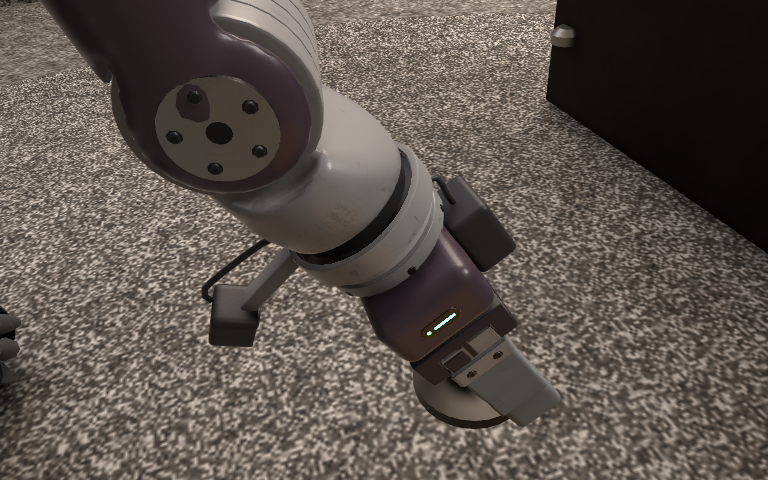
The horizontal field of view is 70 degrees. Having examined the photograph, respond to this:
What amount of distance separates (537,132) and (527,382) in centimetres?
72.6

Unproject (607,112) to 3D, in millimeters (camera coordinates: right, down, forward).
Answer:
(352, -201, 866)

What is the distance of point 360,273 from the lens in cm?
21.9

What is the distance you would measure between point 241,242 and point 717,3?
0.647 meters

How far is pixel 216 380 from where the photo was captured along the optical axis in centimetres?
56.0

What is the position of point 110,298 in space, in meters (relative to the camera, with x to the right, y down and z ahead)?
(-0.334, 0.071, 0.671)

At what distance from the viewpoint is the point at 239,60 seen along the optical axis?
0.157 metres

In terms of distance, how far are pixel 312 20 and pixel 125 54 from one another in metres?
1.509

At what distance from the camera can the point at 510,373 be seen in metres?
0.265

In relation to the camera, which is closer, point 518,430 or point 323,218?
point 323,218

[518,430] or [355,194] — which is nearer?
[355,194]

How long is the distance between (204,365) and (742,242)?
0.645 metres

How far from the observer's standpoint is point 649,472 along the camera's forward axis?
0.452m

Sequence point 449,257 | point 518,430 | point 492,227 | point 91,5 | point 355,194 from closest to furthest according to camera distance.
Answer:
point 91,5 < point 355,194 < point 449,257 < point 492,227 < point 518,430

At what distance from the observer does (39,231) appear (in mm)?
799

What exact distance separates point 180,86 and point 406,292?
118 mm

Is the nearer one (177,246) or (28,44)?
(177,246)

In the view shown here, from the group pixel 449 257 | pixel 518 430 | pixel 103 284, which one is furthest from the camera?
pixel 103 284

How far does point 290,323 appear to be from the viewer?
616 mm

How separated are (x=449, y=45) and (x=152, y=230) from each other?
839 mm

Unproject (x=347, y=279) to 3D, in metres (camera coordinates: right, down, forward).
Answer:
(-0.015, 0.016, 0.223)

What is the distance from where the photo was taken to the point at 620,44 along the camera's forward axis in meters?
0.801

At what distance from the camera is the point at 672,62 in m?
0.716
